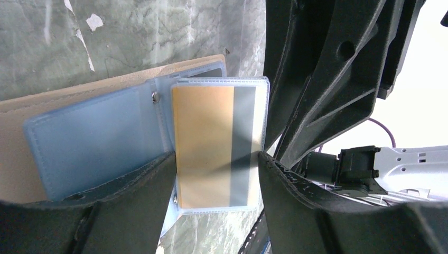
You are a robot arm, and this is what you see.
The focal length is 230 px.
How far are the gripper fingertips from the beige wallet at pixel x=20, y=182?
95 millimetres

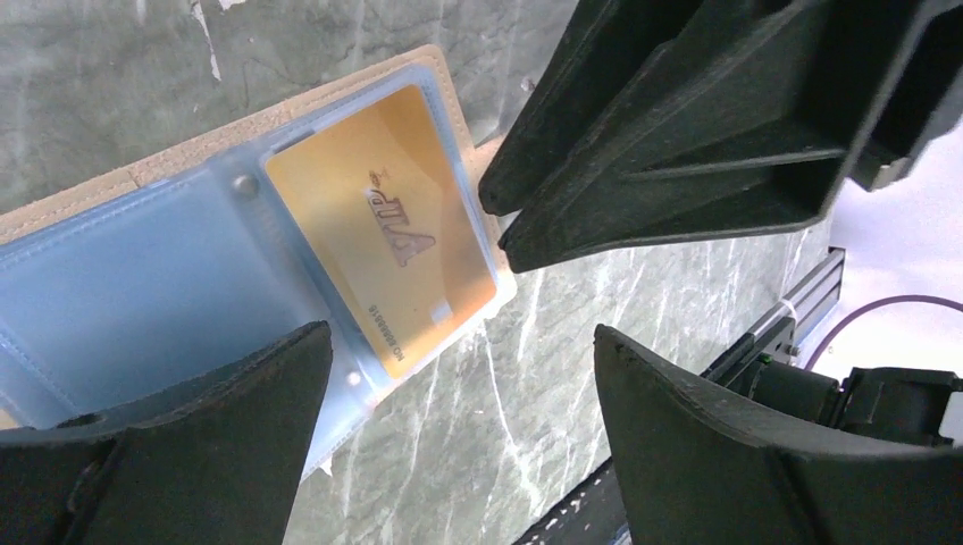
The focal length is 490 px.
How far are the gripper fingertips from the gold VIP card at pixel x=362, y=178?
56 millimetres

